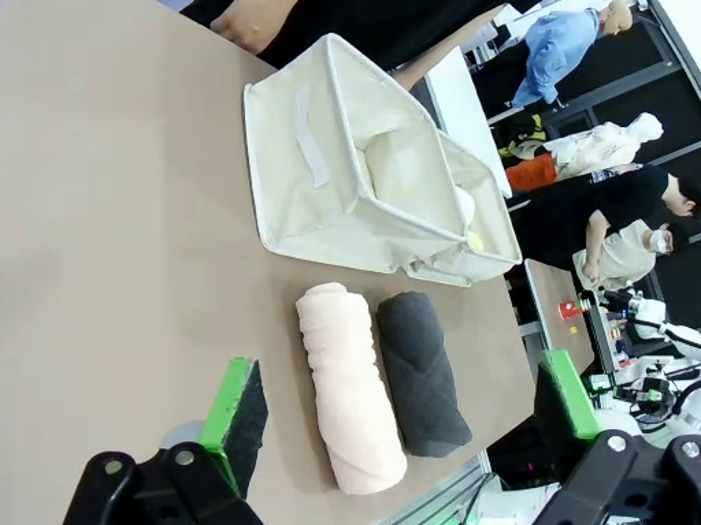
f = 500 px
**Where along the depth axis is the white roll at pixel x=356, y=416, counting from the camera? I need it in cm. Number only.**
44.7

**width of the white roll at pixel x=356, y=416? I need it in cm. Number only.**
6.6

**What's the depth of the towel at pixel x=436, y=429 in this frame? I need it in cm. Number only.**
55.8

